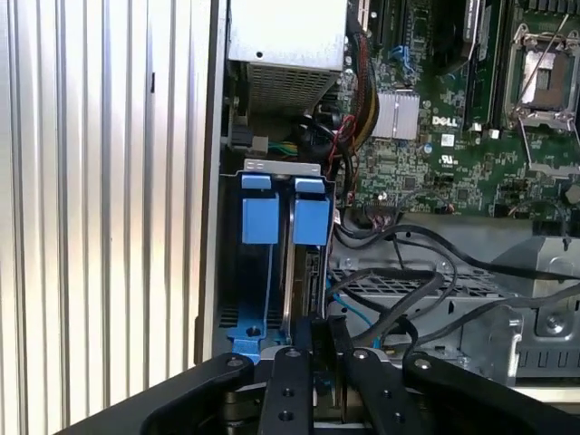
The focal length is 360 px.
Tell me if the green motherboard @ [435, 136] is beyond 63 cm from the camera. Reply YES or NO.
NO.

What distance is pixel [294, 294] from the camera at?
21.9 cm or so.

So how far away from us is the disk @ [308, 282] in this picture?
Maybe 21.8 cm.

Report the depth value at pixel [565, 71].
36.1 cm or so.

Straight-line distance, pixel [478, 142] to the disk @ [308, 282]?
The distance is about 25.0 cm.

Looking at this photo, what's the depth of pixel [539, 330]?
I'd say 30.0 cm.

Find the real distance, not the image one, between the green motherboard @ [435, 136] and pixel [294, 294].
Close to 23.4 cm.

